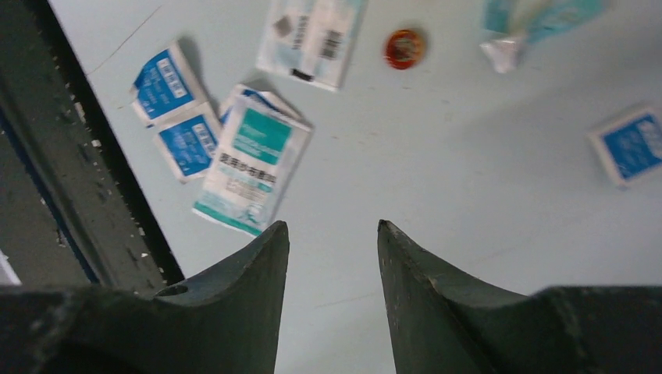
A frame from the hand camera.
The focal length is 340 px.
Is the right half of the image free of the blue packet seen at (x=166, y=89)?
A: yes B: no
A
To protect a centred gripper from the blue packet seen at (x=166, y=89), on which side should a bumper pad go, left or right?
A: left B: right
A
